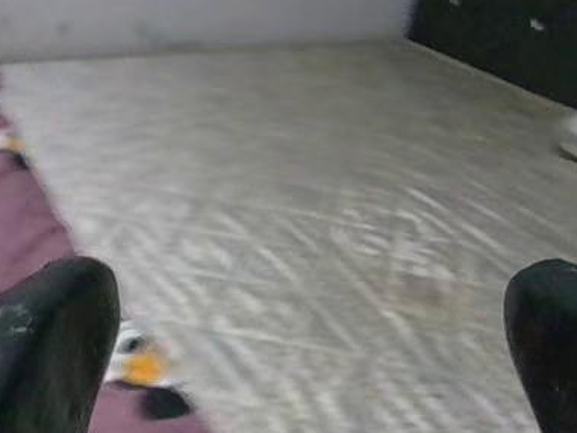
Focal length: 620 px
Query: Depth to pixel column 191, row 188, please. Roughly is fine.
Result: approximately 93 centimetres
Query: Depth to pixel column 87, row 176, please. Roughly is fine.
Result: approximately 92 centimetres
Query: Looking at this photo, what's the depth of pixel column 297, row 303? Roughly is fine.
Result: approximately 73 centimetres
